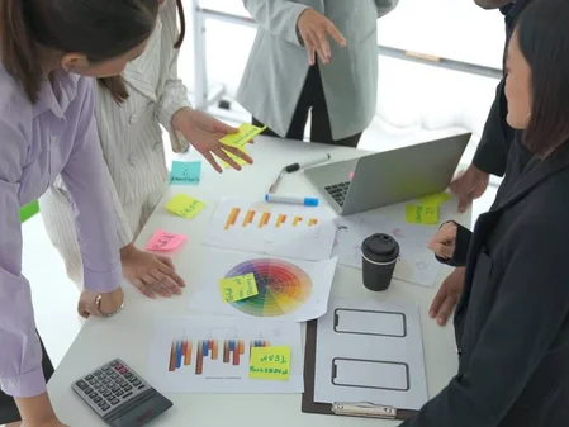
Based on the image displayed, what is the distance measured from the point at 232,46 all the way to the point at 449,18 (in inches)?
41.0

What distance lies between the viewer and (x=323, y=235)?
5.16ft

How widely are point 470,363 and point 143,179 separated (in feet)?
2.78

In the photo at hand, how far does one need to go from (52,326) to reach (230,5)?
167 cm

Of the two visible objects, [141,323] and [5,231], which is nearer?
[5,231]

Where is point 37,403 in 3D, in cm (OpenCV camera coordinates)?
(-38, 29, 113)

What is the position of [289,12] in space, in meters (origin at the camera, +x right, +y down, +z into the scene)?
(0.01, -0.49, 1.77)

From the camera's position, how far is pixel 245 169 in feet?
5.88

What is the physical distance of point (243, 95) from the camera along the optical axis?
2042 mm

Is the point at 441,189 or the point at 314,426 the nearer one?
the point at 314,426

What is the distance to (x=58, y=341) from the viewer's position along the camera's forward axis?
234 cm

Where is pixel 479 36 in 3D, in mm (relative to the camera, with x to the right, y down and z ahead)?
(787, -715, 2929)

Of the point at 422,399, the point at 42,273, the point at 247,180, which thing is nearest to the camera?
the point at 422,399

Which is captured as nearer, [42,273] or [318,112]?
[318,112]

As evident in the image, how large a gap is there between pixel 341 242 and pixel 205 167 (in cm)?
43

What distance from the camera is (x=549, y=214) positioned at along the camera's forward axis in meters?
0.94

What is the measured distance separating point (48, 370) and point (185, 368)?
0.37m

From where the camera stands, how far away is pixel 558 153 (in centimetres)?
96

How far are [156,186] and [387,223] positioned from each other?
0.53 metres

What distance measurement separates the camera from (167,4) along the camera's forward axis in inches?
58.1

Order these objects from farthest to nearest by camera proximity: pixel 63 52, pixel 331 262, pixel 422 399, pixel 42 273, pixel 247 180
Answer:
pixel 42 273
pixel 247 180
pixel 331 262
pixel 422 399
pixel 63 52

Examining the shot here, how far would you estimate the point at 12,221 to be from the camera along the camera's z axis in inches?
41.2

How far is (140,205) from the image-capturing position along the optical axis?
5.31 ft
